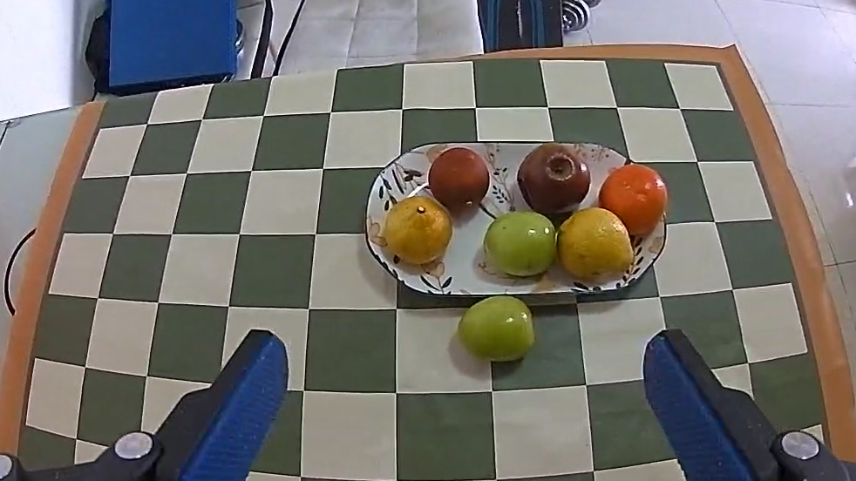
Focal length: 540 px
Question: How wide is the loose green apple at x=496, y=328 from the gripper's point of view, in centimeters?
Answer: 5.9 cm

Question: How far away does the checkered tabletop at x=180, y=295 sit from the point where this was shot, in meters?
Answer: 0.456 m

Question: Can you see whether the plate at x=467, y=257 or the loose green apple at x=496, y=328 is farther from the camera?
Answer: The plate

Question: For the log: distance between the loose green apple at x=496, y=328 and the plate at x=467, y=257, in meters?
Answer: 0.087 m

